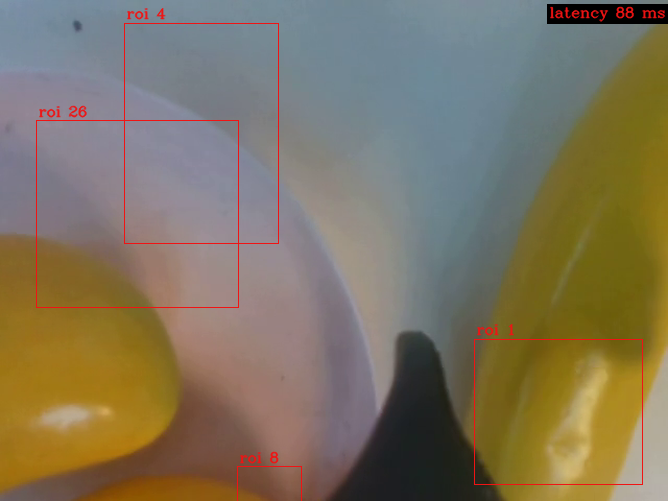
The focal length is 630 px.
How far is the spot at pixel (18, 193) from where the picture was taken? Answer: 198 millimeters
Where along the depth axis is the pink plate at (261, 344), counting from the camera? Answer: 192 millimeters
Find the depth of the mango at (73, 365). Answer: 153 millimeters
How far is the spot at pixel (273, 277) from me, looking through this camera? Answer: 189 millimeters
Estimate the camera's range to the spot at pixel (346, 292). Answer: 182 millimeters
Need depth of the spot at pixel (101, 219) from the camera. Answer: 194 millimeters
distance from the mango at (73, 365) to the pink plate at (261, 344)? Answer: 57 millimeters
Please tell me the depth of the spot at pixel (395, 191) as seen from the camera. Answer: 187 millimeters
